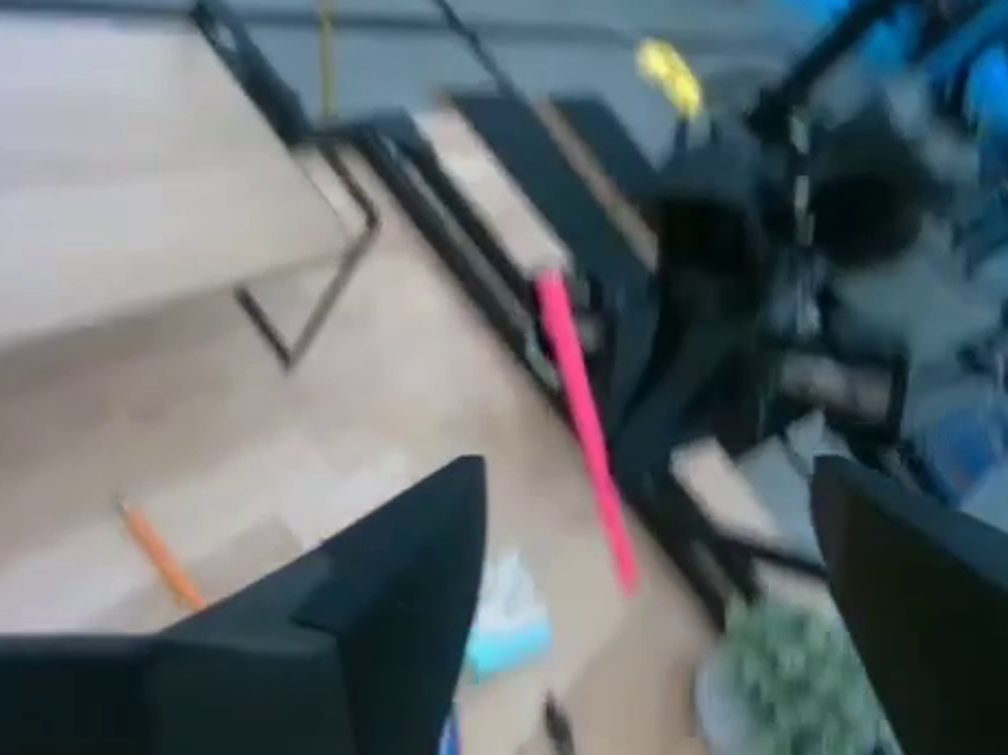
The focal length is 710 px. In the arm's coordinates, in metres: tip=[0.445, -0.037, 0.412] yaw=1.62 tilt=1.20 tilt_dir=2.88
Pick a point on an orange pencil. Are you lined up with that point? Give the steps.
Orange pencil: at (181, 587)
Where the gripper would land if it went straight down: below the image
Gap right in the image ≈ -0.009 m
Gap up in the image ≈ 0.130 m
Image right, in the arm's axes = (cos(yaw), sin(yaw)) = (cos(1.62), sin(1.62)) = (-0.049, 0.999)
Image up, in the arm's axes = (-sin(yaw), cos(yaw)) = (-0.999, -0.049)
Move = gap right × image right + gap up × image up = -0.009 × (-0.049, 0.999) + 0.130 × (-0.999, -0.049) = (-0.129, -0.015) m
New position = tip + move = (0.445, -0.037) + (-0.129, -0.015) = (0.316, -0.052) m
Distance to move = √((-0.129)² + (-0.015)²) = 0.130 m
Lined up (within 0.02 m)? 0.130 ≥ 0.02, so no
